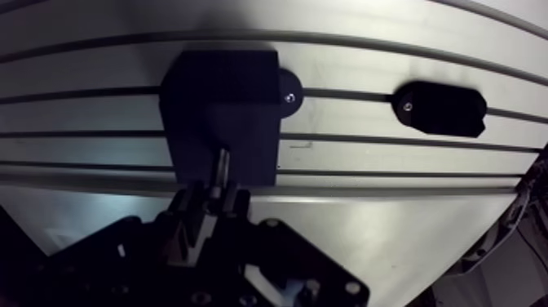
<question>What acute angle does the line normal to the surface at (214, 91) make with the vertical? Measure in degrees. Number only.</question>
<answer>89</answer>
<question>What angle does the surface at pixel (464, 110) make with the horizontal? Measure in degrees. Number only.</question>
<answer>70</answer>
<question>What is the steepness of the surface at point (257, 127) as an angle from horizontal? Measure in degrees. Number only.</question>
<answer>2</answer>
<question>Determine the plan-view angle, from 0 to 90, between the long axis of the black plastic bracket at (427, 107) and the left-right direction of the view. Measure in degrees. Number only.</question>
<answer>10</answer>
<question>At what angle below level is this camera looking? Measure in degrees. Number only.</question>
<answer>45</answer>
